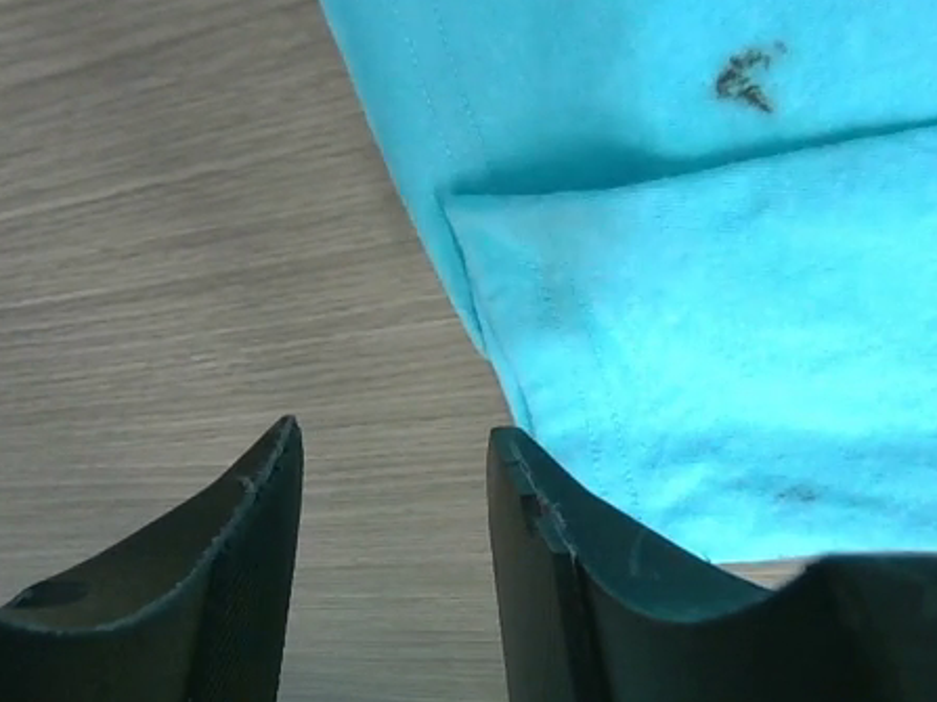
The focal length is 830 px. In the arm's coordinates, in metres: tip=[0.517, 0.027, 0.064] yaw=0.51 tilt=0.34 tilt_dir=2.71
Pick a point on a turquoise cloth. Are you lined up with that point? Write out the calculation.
Turquoise cloth: pixel (722, 97)
Going straight down, the gripper lands at: (443, 300)
Error right in the picture ≈ 0.051 m
Error up in the picture ≈ 0.052 m
Picture right, in the arm's axes = (cos(yaw), sin(yaw)) = (cos(0.51), sin(0.51)) = (0.873, 0.488)
Picture up, in the arm's axes = (-sin(yaw), cos(yaw)) = (-0.488, 0.873)
Move = error right * picture right + error up * picture up = 0.051 * (0.873, 0.488) + 0.052 * (-0.488, 0.873) = (0.019, 0.070) m
Target = tip + move = (0.517, 0.027) + (0.019, 0.070) = (0.536, 0.097) m
Distance to move = sqrt(0.019^2 + 0.070^2) = 0.073 m
Lined up (within 0.02 m)? 0.073 >= 0.02, so no
